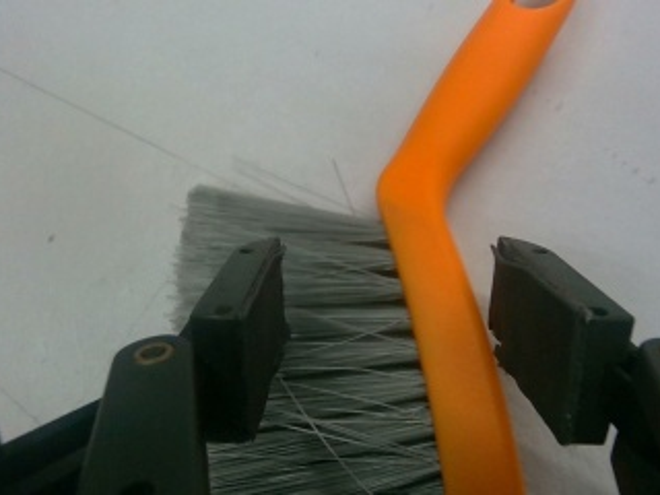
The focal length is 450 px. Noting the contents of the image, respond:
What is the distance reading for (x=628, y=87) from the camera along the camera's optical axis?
0.448 ft

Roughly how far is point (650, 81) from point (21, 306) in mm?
217

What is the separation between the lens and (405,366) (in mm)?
99

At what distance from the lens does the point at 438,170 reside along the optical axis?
0.11 m

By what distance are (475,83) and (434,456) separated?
3.69 inches

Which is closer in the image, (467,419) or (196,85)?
(467,419)

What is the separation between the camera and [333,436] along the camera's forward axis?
0.10 metres

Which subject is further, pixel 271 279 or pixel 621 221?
pixel 621 221

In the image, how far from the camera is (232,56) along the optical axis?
17.7cm

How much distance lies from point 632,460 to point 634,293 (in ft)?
0.21

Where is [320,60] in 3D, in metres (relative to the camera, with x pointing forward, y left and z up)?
(0.167, 0.003, 0.070)

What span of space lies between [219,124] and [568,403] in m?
0.14

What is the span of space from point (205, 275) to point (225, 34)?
0.10 m

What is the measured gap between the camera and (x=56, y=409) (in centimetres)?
13.6

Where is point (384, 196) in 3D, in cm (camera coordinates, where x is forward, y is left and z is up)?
(11.6, -1.4, 1.3)

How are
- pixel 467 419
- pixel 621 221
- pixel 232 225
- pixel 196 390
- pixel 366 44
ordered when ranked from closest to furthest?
1. pixel 196 390
2. pixel 467 419
3. pixel 621 221
4. pixel 232 225
5. pixel 366 44

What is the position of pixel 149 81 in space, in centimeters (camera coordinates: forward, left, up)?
(18.2, 7.2, 6.7)

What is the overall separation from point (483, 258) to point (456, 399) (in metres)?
0.05

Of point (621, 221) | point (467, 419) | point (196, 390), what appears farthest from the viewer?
point (621, 221)

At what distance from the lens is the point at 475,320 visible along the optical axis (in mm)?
95

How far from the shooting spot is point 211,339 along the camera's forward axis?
70 millimetres

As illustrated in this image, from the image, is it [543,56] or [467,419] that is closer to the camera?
[467,419]

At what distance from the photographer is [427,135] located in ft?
0.38
